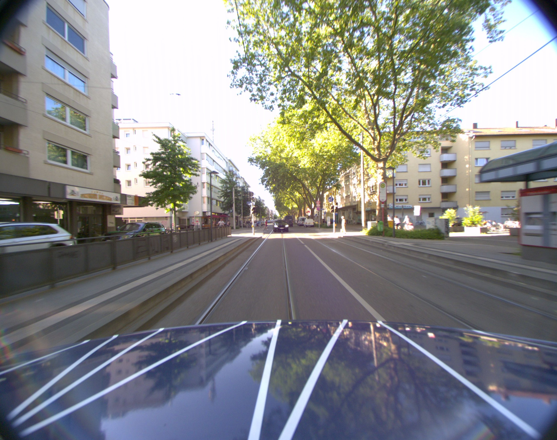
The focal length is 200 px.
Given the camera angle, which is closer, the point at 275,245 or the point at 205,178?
the point at 275,245

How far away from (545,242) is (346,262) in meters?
5.13

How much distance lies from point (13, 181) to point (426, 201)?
45.6 metres

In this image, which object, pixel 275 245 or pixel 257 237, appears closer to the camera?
pixel 275 245

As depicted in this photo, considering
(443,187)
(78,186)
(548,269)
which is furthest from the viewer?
(443,187)

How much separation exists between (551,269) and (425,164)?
120ft

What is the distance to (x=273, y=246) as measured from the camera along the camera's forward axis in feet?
41.7

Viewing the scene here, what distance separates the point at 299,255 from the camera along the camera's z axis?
9.36m

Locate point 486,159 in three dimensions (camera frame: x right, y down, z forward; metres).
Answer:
(33.65, -10.16, 31.78)

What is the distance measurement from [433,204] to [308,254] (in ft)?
118

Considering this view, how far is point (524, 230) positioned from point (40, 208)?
2476cm

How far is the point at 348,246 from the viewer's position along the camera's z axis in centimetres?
1195

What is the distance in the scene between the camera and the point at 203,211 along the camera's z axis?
36935mm

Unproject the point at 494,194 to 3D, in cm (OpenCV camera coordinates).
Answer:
(3468, -450, 3155)

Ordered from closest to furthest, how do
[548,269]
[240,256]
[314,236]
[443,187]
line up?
[548,269]
[240,256]
[314,236]
[443,187]

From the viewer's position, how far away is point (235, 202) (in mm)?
38979

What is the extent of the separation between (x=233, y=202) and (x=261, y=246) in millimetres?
26089

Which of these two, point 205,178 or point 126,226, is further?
point 205,178

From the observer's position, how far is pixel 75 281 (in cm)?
436

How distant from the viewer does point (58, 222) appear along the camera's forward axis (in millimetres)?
13818

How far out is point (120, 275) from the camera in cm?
541

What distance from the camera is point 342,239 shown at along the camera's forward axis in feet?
49.5

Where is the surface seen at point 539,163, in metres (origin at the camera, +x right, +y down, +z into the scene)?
(5.83, -1.32, 4.38)
